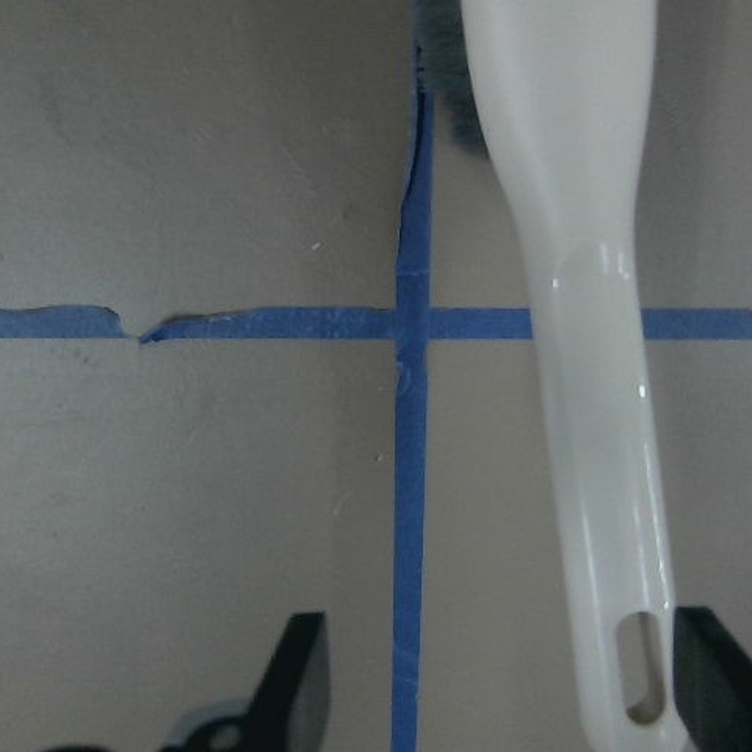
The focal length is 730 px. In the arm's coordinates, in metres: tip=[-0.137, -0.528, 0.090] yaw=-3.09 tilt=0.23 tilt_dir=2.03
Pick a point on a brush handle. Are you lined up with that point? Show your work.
Brush handle: at (560, 69)
Where the gripper would land: (458, 481)
Offset right in the image: about 0.024 m
Offset up in the image: about 0.121 m
Image right, in the arm's axes = (cos(yaw), sin(yaw)) = (cos(-3.09), sin(-3.09)) = (-0.999, -0.052)
Image up, in the arm's axes = (-sin(yaw), cos(yaw)) = (0.052, -0.999)
Move = offset right * image right + offset up * image up = 0.024 * (-0.999, -0.052) + 0.121 * (0.052, -0.999) = (-0.018, -0.122) m
Target = tip + move = (-0.137, -0.528) + (-0.018, -0.122) = (-0.155, -0.650) m
Length of the move = sqrt((-0.018)^2 + (-0.122)^2) = 0.123 m
Lined up (within 0.02 m)? 0.123 >= 0.02, so no
